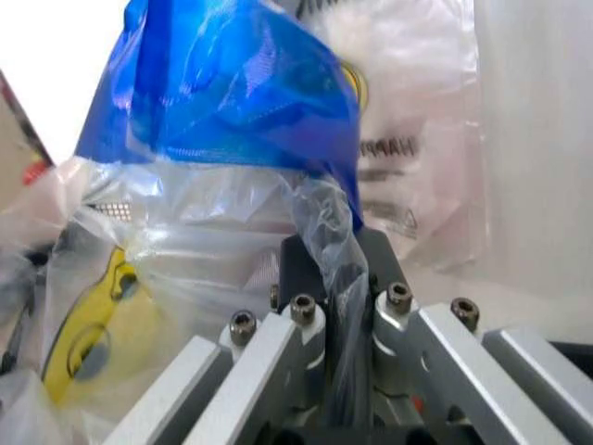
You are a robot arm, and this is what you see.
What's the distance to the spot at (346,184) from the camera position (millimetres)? 128 millimetres
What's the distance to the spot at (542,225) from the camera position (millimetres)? 344 millimetres
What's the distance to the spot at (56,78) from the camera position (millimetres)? 621 millimetres
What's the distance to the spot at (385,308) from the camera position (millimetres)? 92 millimetres
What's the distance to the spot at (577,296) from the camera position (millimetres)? 359 millimetres
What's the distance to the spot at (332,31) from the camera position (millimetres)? 332 millimetres
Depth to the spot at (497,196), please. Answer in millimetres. 350 millimetres
